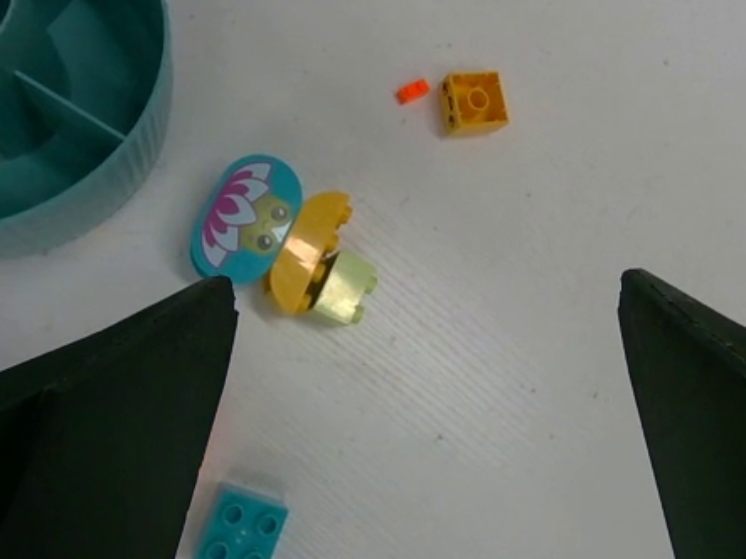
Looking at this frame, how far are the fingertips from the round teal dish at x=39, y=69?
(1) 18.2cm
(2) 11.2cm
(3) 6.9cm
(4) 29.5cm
1
